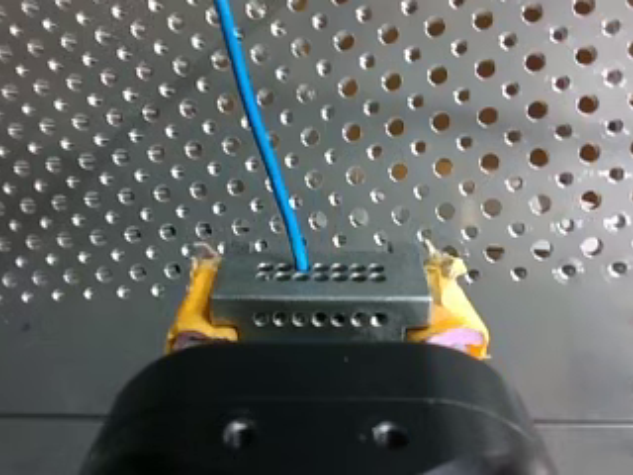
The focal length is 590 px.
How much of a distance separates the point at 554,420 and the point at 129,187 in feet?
0.789

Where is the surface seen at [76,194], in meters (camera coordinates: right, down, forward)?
(-0.127, -0.022, 0.318)

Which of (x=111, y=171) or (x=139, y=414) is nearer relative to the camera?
(x=139, y=414)

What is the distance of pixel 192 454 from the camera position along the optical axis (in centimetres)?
7.0

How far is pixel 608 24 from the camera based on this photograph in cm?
24.8

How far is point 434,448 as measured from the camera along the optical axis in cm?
7.0

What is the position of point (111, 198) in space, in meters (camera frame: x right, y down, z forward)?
(-0.107, -0.020, 0.314)

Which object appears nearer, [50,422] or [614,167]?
[614,167]

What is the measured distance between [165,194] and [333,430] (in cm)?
25.5

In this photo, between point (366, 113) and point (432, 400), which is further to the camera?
point (366, 113)

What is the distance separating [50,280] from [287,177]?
0.498 ft

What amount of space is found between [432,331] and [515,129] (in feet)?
0.586

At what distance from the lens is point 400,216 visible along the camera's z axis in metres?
0.288

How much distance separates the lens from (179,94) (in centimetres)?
29.5

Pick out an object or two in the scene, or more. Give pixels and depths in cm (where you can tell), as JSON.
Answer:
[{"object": "black connector", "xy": [317, 291], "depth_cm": 11.3}, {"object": "blue cable", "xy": [262, 139]}]

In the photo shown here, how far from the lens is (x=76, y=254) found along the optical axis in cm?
32.7

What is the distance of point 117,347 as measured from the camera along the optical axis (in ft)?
1.104

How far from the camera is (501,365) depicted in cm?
28.5
